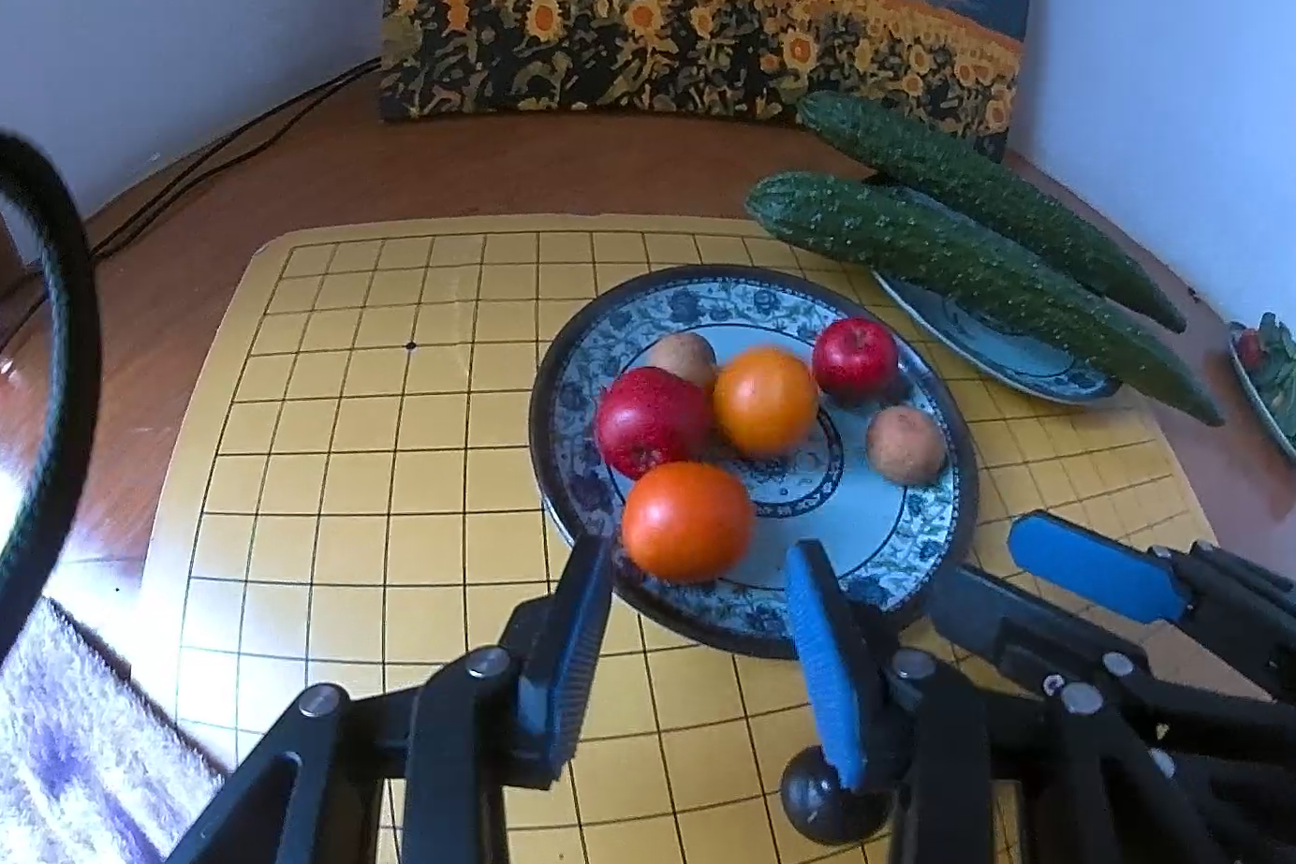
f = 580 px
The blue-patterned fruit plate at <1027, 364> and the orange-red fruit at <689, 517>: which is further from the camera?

blue-patterned fruit plate

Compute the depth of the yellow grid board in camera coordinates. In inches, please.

5.7

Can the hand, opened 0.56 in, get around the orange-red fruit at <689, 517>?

nope

